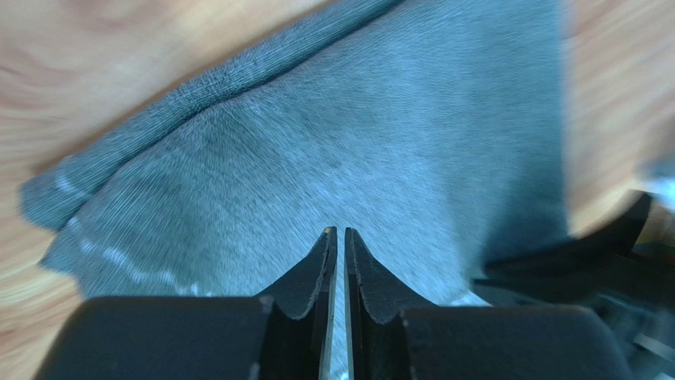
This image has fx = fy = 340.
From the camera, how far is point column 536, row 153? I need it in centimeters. 21.9 cm
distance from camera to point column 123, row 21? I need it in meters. 0.123 m
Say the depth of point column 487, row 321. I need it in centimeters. 3.2 cm
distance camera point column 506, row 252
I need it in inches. 9.8 in
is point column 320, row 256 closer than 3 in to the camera no
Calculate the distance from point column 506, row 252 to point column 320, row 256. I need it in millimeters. 192 mm
